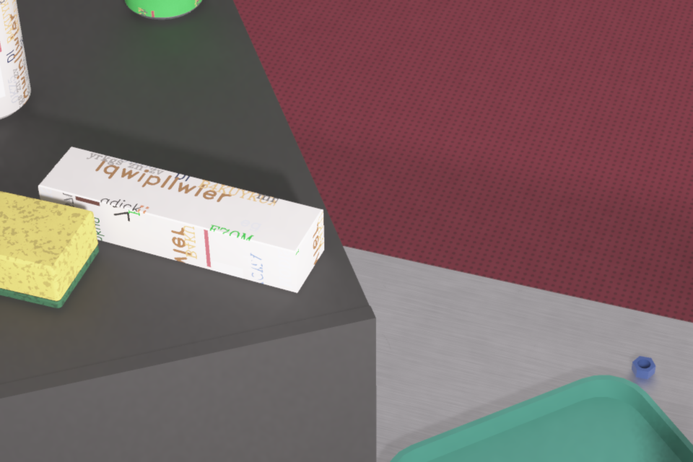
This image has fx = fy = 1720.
Query: Distance, the nut at (643,371) to the box at (190,218)? In m, please.
Result: 0.61
Query: Tell me whether the surface at (650,416) is closer to the camera than the surface at (268,282).
Result: No.
Query: the depth at the box at (190,218)? In m, please.
Result: 1.17
Query: Give me the depth of the nut at (643,371). In m, please.
Result: 1.63
